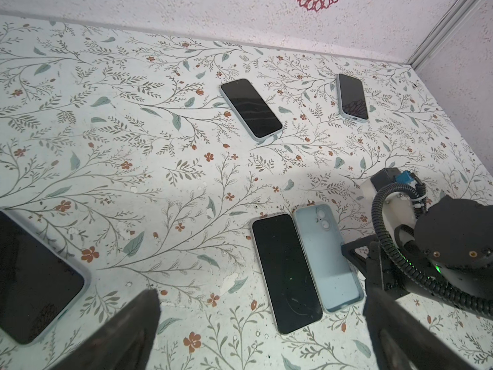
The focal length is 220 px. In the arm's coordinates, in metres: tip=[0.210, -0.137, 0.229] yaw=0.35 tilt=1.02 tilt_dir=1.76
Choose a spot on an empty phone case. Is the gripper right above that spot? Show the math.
Empty phone case: pixel (327, 256)
Going straight down, the gripper lands at: (217, 312)
Offset right in the image ≈ 0.171 m
Offset up in the image ≈ 0.072 m
Image right, in the arm's axes = (cos(yaw), sin(yaw)) = (cos(0.35), sin(0.35)) = (0.939, 0.343)
Image up, in the arm's axes = (-sin(yaw), cos(yaw)) = (-0.343, 0.939)
Move = offset right × image right + offset up × image up = 0.171 × (0.939, 0.343) + 0.072 × (-0.343, 0.939) = (0.136, 0.126) m
Target = tip + move = (0.210, -0.137) + (0.136, 0.126) = (0.346, -0.011) m
Length of the move = √(0.136² + 0.126²) = 0.185 m
Lined up (within 0.02 m)? 0.185 ≥ 0.02, so no
